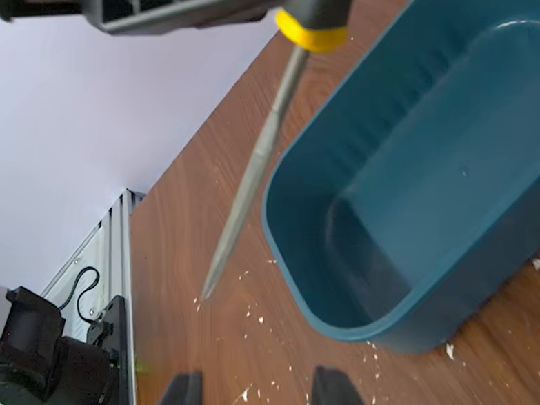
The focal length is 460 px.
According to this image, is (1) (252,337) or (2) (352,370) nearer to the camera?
(2) (352,370)

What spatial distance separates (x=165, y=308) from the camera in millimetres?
522

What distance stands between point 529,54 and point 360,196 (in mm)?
149

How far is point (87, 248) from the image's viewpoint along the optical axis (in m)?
0.740

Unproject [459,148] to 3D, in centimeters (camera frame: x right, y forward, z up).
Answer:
(13.0, 33.3, 3.7)

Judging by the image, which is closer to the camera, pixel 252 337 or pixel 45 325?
pixel 252 337

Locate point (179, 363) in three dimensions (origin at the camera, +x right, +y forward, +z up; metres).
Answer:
(-0.089, 0.465, -0.141)

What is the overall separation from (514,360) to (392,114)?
7.02 inches

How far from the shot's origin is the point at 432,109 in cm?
36.6

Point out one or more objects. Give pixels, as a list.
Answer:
- file (316, 36)

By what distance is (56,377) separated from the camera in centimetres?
46.6

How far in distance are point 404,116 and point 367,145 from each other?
35 mm

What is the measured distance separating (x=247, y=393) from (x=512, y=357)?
199mm

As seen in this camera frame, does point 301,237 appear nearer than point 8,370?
Yes

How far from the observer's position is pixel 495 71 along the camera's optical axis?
33.7 centimetres

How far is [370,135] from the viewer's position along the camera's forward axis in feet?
1.219

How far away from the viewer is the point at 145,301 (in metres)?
0.567

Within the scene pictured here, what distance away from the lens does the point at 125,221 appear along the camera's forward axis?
2.292 feet
